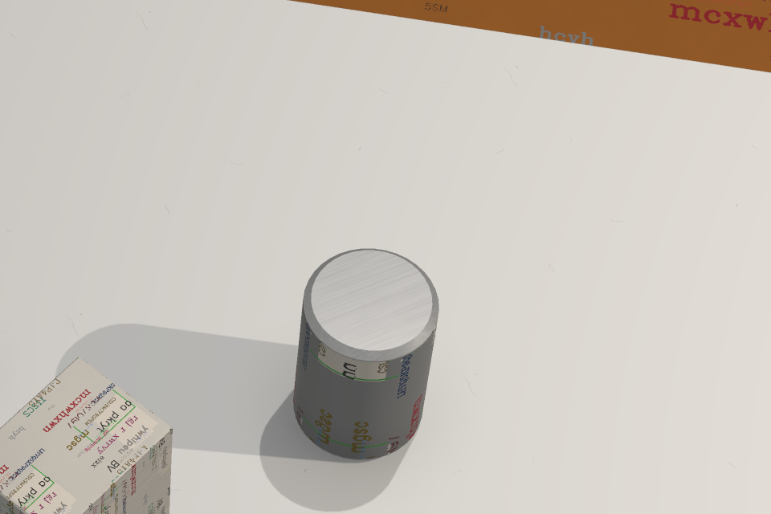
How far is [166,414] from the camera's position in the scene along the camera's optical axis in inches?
67.93

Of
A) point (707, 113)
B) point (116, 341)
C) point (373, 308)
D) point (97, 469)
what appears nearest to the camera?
point (97, 469)

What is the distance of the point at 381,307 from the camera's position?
164.6 centimetres

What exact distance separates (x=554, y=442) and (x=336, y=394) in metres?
0.145

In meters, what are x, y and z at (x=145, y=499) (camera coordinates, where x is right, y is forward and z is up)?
(-0.122, 1.542, -0.123)

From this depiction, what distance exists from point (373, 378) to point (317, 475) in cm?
9.3

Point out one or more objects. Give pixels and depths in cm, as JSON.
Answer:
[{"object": "can", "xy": [365, 352], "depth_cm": 162.9}]

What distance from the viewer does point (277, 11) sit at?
6.240 ft

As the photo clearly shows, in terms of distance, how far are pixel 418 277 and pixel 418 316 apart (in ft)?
0.083

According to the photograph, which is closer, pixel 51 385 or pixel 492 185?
pixel 51 385

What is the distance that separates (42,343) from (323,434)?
175mm

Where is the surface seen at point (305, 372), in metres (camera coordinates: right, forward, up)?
(-0.044, 1.676, -0.063)

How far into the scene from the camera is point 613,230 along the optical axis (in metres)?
1.825

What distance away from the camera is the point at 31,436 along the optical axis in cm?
150.4

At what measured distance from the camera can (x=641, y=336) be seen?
1782mm

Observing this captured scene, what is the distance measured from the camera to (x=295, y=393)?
1.712 meters

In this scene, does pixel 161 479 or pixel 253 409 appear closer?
pixel 161 479

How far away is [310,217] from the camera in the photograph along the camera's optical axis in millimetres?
1813
